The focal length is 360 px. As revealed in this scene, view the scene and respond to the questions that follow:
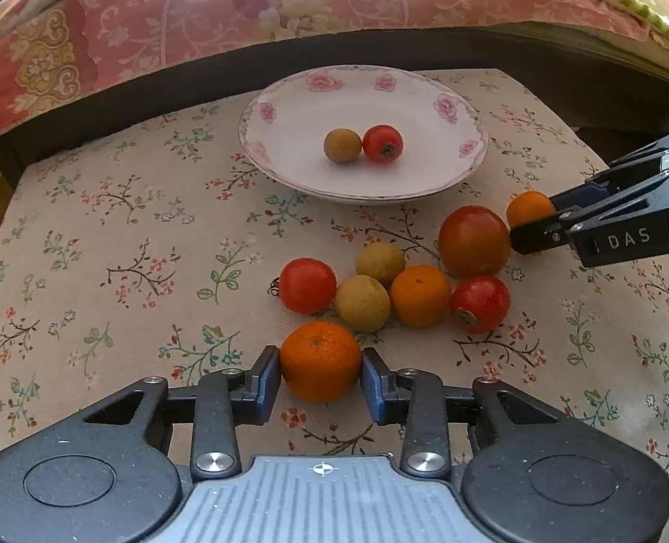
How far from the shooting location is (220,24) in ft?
0.870

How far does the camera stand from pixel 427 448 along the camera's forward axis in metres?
0.067

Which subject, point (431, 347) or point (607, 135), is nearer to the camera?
point (431, 347)

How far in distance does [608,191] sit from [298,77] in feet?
0.848

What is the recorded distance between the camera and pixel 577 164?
0.266 meters

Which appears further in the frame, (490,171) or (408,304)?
(490,171)

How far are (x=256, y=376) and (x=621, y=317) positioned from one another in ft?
0.756

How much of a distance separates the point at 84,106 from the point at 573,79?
648mm

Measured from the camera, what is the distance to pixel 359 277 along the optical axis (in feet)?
0.589

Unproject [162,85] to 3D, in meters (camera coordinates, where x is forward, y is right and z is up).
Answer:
(0.287, -0.165, 0.182)

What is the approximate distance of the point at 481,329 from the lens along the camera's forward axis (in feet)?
0.560

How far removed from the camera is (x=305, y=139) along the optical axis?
0.873 ft

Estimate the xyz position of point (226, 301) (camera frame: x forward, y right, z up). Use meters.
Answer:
(0.194, -0.060, -0.016)

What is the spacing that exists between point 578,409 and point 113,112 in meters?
0.447

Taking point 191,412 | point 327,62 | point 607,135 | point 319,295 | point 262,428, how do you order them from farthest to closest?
point 607,135 → point 327,62 → point 319,295 → point 262,428 → point 191,412

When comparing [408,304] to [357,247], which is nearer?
[408,304]

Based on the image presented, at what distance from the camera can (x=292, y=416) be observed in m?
0.159

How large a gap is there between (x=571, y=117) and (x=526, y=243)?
466 mm

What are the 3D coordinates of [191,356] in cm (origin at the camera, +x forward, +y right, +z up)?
(17.5, -7.5, -4.5)

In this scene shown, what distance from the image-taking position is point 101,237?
22.0cm

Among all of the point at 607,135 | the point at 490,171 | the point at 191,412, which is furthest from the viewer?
the point at 607,135

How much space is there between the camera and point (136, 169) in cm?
26.2

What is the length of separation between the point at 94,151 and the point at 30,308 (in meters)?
0.177
